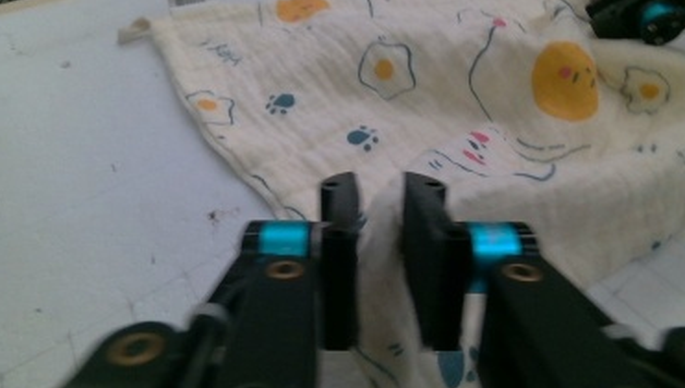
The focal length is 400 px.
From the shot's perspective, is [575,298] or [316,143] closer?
[575,298]

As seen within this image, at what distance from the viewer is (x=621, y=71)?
19.4 cm

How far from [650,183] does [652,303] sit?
43mm

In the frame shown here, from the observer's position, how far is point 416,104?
0.640 ft

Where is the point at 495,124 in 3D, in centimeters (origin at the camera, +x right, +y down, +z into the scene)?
(7.2, -3.2, 18.7)

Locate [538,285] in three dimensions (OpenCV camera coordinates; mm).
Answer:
(32, 15, 65)

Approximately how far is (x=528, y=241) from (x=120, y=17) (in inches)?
11.76

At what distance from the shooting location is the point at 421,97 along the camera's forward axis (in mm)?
195

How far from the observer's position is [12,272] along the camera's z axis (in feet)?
0.480

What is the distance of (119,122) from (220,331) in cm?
17.5

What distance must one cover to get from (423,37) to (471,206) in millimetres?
120

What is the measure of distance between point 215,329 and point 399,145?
13.5 cm

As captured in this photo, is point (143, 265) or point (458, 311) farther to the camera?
point (143, 265)

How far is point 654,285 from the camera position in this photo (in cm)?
14.2

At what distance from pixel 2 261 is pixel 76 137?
6.9 centimetres

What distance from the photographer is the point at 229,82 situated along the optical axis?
22.0 centimetres

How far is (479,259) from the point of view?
7.5 cm

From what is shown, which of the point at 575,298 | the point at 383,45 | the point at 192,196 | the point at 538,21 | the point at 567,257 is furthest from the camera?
the point at 538,21

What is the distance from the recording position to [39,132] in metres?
0.196

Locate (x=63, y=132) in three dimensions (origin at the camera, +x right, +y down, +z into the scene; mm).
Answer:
(-138, -31, 196)

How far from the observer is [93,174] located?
177 mm

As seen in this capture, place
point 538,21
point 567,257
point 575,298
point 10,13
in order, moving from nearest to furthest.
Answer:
point 575,298 → point 567,257 → point 538,21 → point 10,13

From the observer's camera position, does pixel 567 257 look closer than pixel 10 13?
Yes
